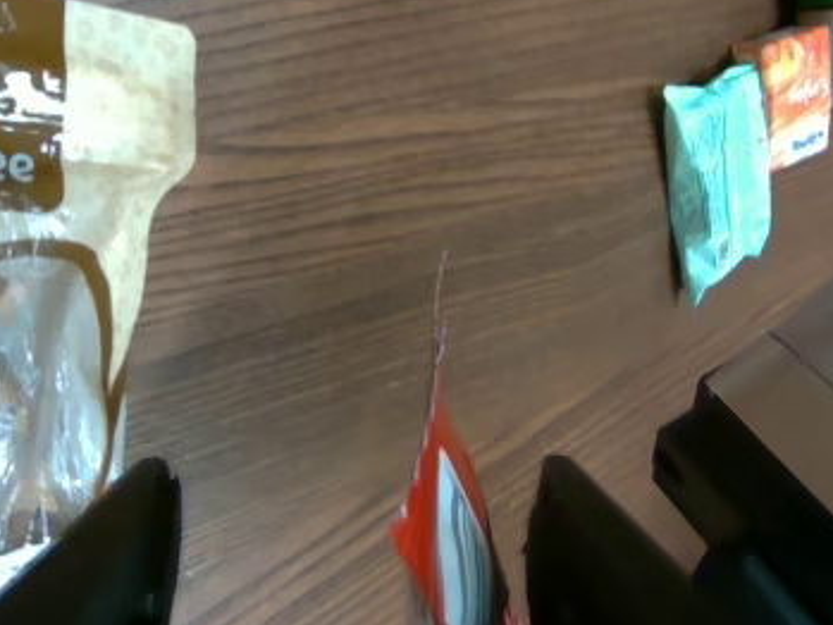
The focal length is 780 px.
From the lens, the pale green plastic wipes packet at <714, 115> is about 409 mm away.
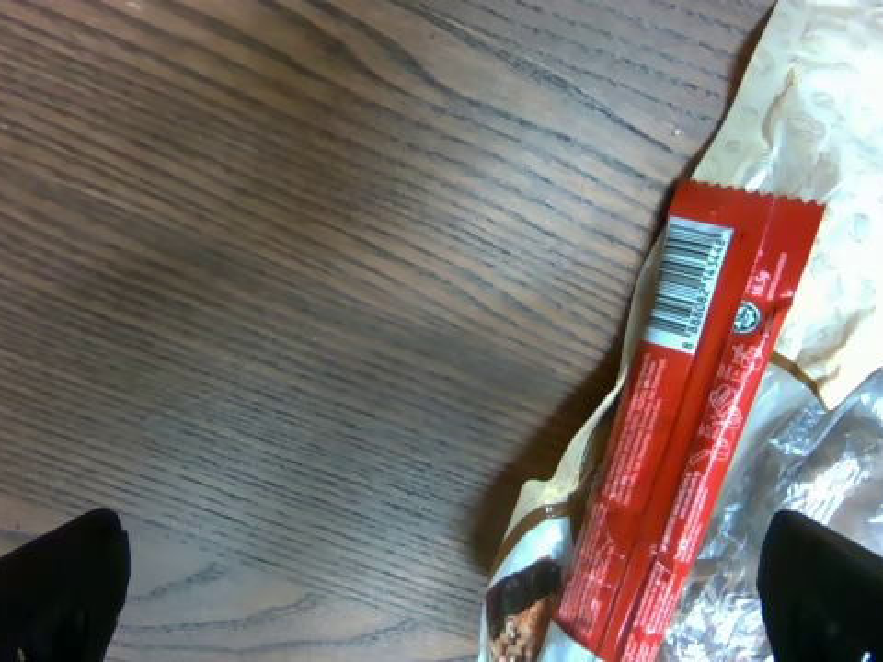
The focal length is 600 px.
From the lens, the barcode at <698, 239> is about 149 mm away.
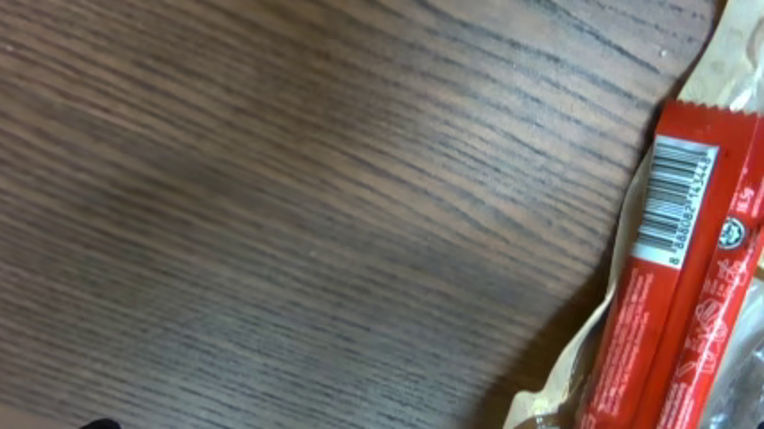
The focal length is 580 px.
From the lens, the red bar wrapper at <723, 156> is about 145 mm away.
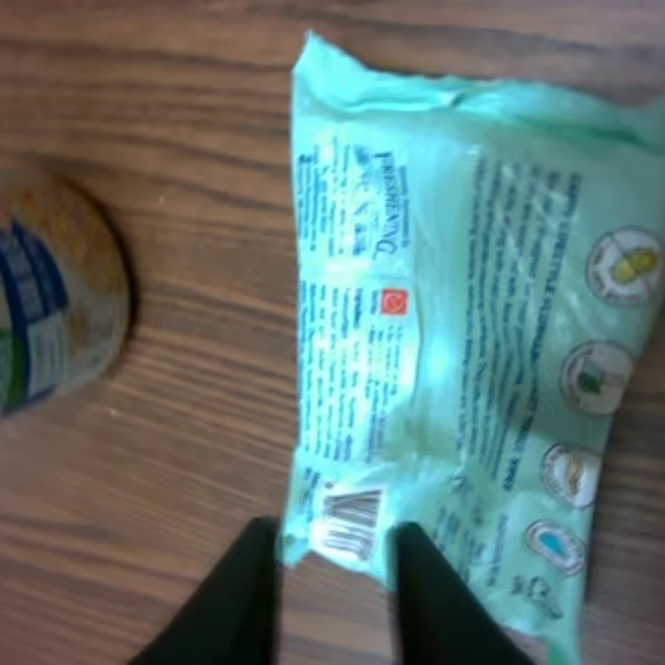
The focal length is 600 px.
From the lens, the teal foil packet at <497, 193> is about 111 mm away.
